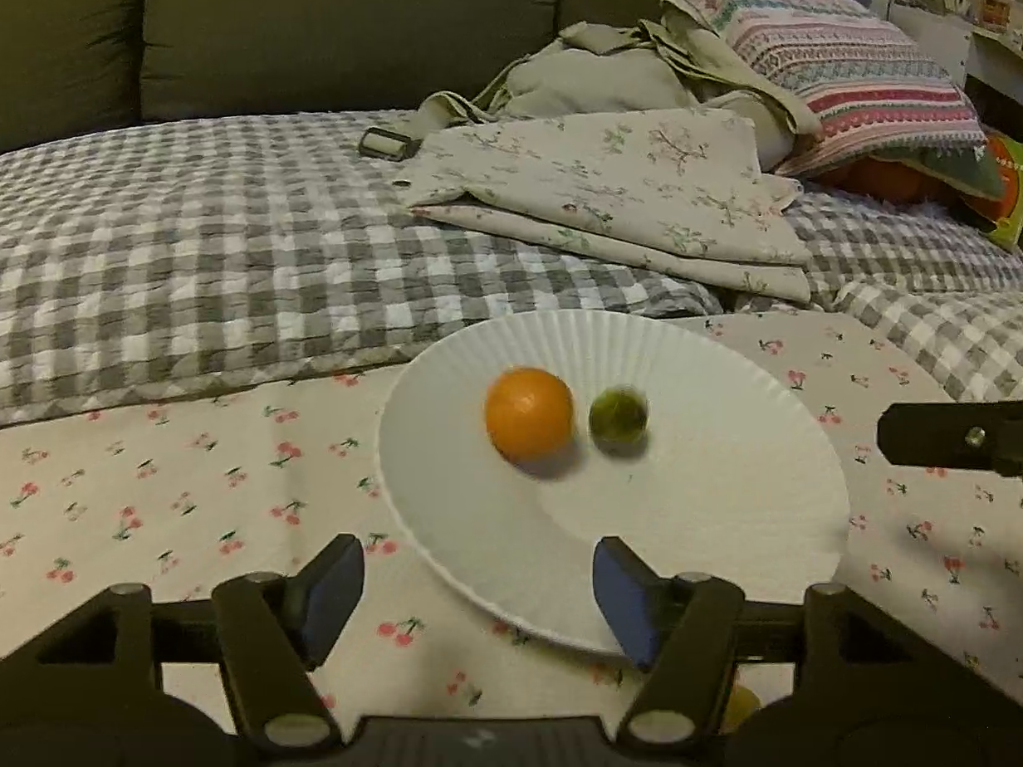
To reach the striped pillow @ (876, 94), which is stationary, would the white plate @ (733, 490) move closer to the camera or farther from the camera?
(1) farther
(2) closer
1
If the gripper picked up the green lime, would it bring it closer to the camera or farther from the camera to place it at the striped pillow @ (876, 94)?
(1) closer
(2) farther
2
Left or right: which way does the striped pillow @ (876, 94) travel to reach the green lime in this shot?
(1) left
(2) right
1
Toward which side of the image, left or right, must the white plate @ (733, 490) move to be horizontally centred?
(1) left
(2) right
1
